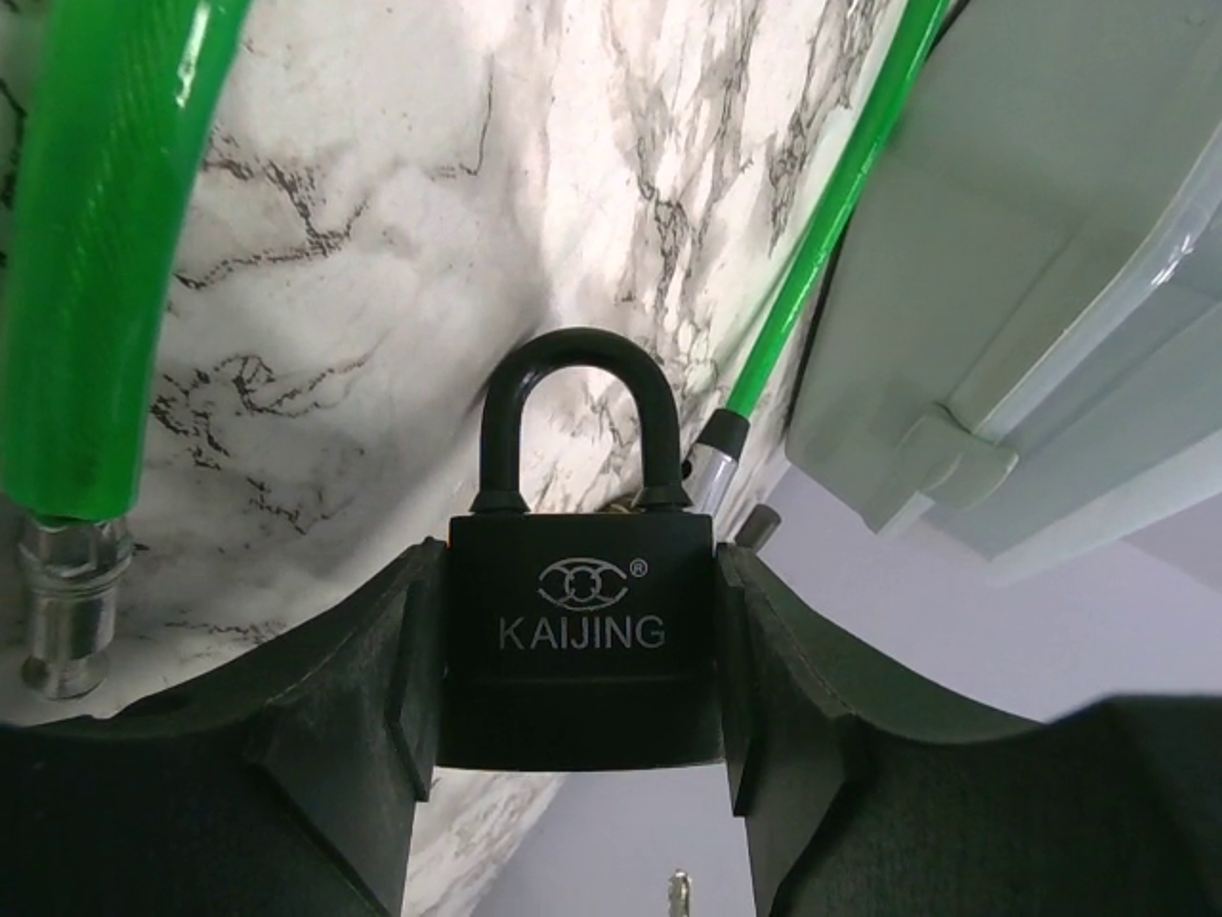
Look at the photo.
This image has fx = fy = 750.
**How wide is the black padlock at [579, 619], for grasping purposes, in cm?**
4.9

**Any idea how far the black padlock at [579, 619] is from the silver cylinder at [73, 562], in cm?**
7.8

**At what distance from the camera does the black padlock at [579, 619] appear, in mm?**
136

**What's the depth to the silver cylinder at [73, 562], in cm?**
8.3

